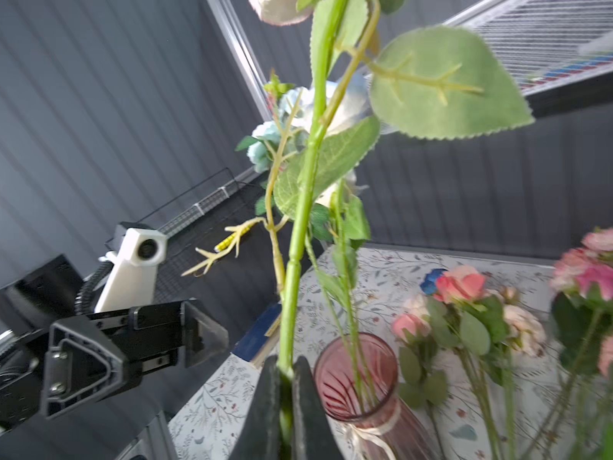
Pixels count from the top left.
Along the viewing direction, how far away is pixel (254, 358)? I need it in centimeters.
Maybe 66.4 centimeters.
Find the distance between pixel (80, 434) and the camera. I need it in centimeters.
Maybe 57.3 centimeters.
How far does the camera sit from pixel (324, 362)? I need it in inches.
The depth is 12.9 inches.
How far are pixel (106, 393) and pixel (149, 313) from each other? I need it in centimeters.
That's roughly 8.7 centimeters.
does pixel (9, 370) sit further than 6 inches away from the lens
yes
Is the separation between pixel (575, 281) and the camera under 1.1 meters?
yes
